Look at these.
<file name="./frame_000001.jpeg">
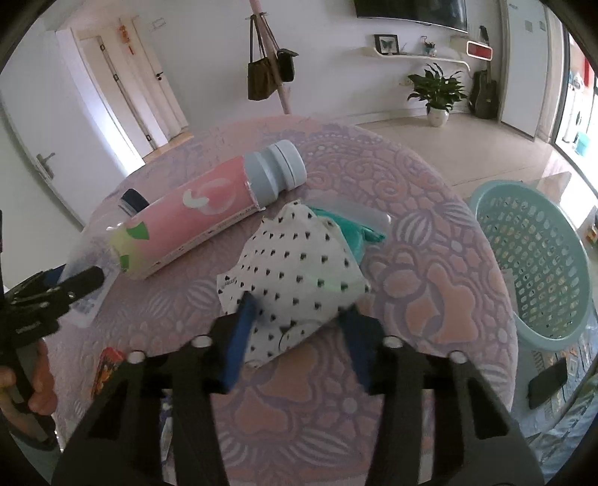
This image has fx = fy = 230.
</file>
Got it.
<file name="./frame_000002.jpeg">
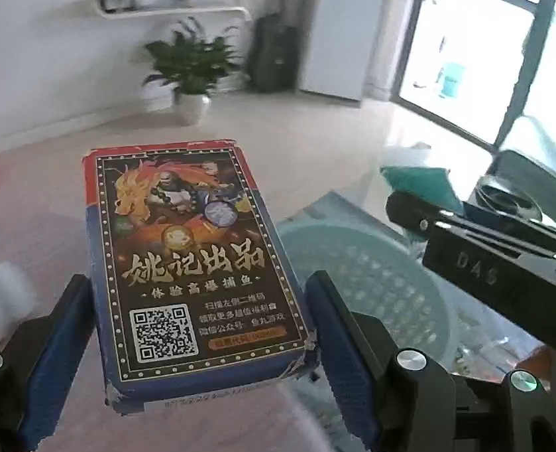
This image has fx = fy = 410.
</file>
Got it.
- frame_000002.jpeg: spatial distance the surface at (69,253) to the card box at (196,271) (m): 0.223
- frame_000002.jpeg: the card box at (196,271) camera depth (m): 0.108
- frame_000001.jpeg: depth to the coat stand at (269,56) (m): 0.966
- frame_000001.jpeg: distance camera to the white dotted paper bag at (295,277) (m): 0.103
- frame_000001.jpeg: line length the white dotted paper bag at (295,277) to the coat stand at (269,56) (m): 1.370
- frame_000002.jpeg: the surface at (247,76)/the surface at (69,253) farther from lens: surface at (247,76)
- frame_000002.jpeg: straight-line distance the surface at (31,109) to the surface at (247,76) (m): 1.389
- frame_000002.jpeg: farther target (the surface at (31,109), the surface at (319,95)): surface at (319,95)
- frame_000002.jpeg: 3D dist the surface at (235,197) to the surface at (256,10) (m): 2.458
